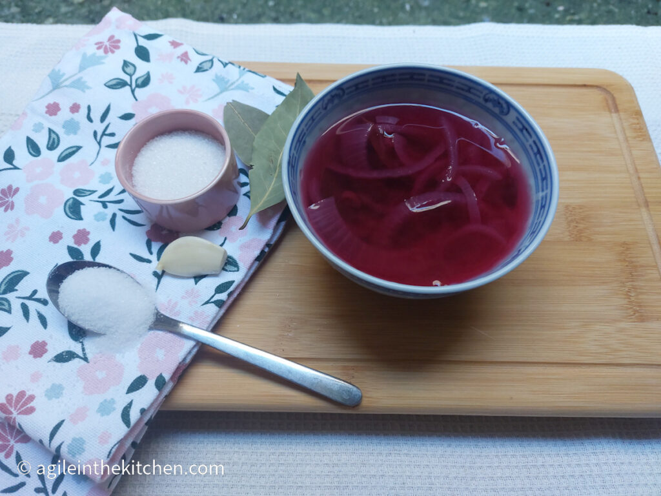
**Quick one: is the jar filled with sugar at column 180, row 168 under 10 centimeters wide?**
Yes.

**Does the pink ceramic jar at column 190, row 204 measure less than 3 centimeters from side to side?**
No.

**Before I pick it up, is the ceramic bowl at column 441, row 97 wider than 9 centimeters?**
Yes.

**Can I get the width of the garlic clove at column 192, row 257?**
About 2 centimeters.

